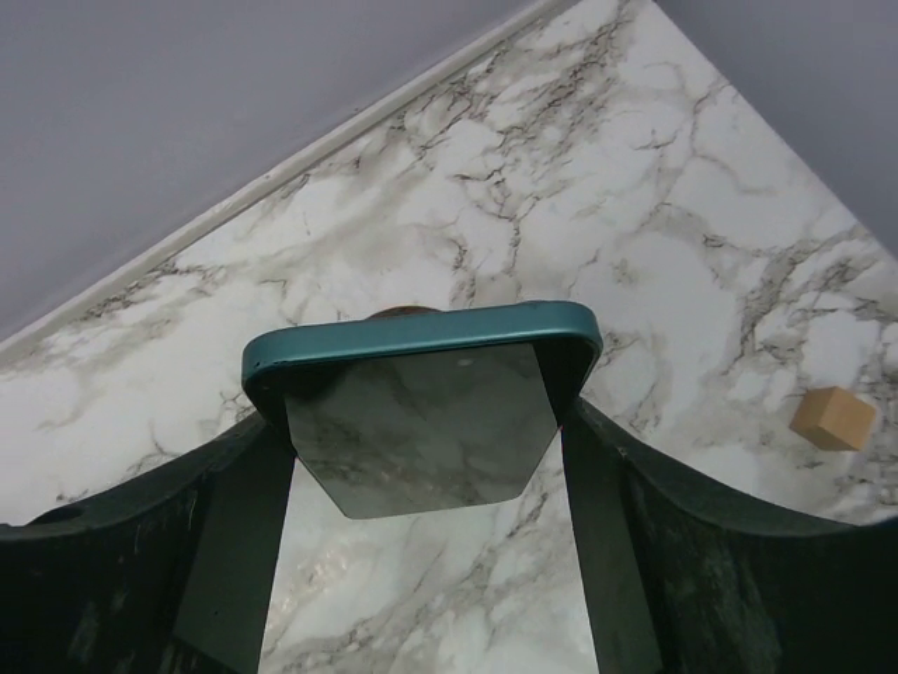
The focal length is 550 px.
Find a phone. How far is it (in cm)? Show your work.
Pixel: (416, 413)
Edges: (280, 428), (578, 394)
Size in pixels = sqrt((578 - 280)^2 + (428 - 394)^2) = 300 px
Actual size: about 7.1 cm
Depth = focal length * actual size / size in pixels = 550 * 7.1 / 300 = 13.0 cm
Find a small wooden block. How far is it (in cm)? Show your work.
Pixel: (834, 420)
Edges: (821, 446), (848, 392)
Size in pixels = sqrt((848 - 821)^2 + (446 - 392)^2) = 60 px
Actual size: about 3.2 cm
Depth = focal length * actual size / size in pixels = 550 * 3.2 / 60 = 29.3 cm
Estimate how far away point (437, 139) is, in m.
0.334
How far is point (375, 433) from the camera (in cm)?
13.5
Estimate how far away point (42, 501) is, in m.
0.278
